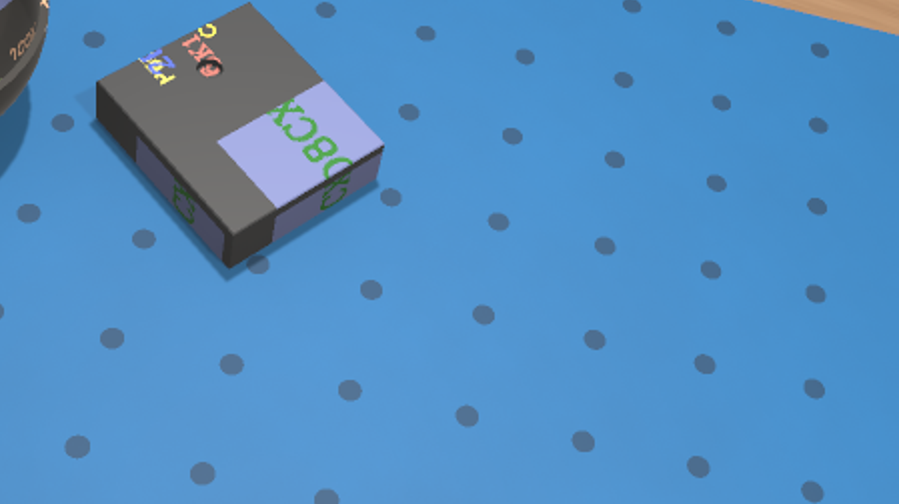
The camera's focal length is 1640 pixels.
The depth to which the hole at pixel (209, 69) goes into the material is 4 mm.
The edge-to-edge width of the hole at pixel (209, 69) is 9 mm.
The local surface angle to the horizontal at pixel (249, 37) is 0 degrees.
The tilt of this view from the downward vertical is 34 degrees.
